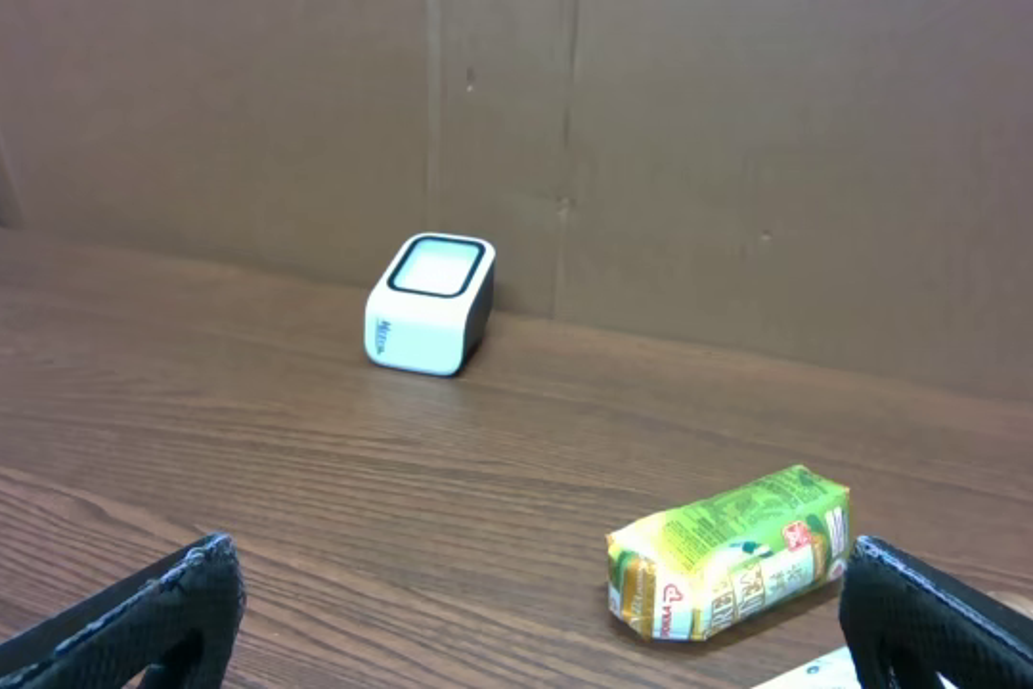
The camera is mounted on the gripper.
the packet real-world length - 13 cm.
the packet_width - 6 cm.
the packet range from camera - 30 cm.
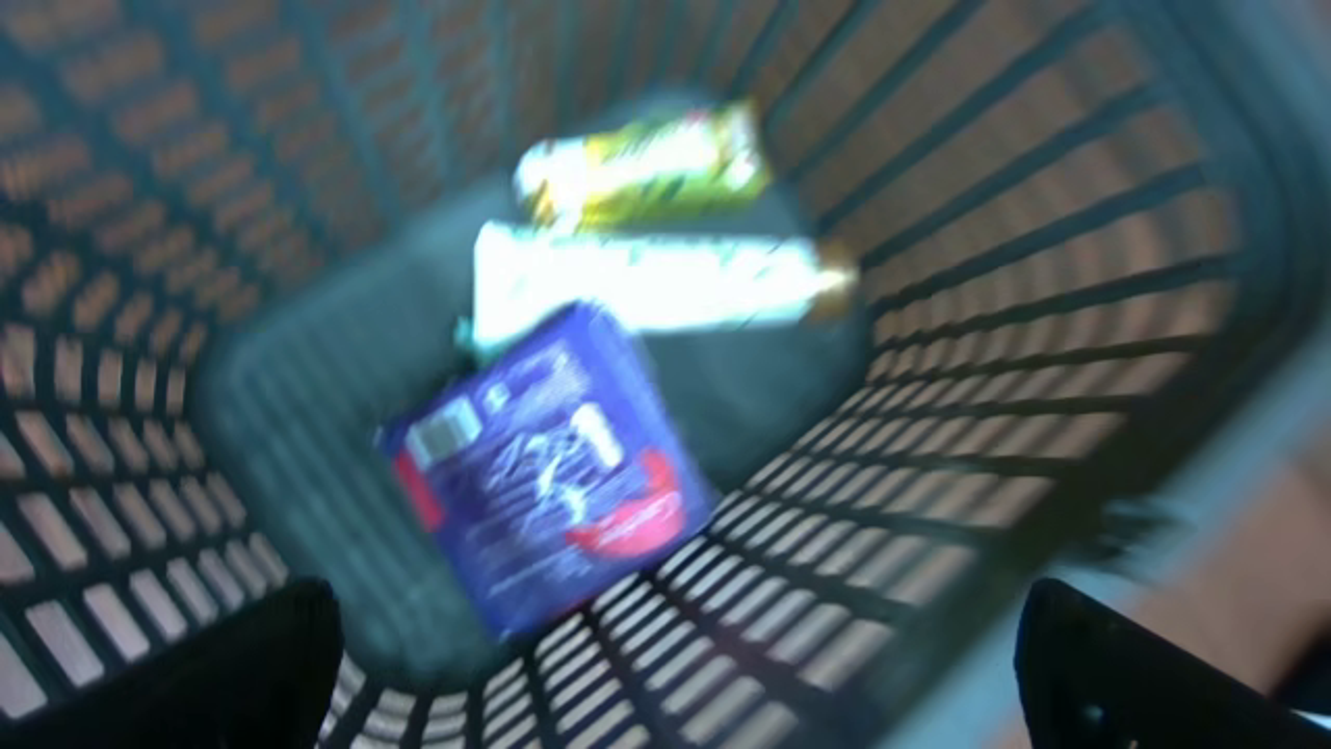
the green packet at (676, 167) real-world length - 14 cm.
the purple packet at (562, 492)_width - 12 cm.
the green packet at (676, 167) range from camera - 38 cm.
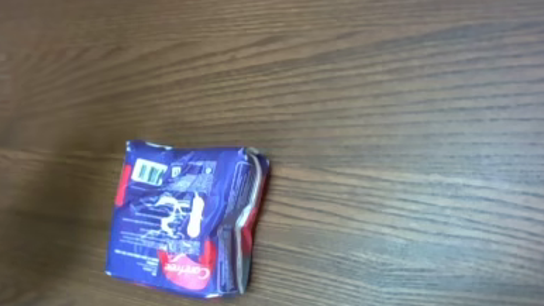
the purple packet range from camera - 38 cm.
